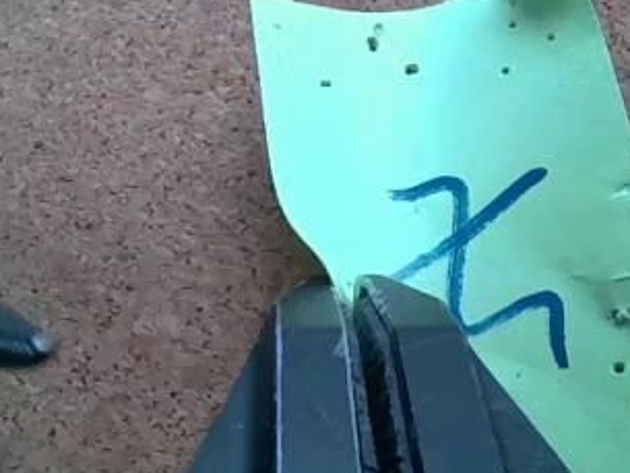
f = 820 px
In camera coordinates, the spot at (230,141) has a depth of 5.3 inches.
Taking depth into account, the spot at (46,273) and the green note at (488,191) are 2.9 inches apart.
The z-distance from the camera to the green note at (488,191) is 4.5 inches.
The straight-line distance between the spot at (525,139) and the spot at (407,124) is 0.7 inches.
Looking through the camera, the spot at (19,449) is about 4.9 inches away.
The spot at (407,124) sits 4.9 inches from the camera.
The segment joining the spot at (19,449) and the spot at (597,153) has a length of 3.8 inches.
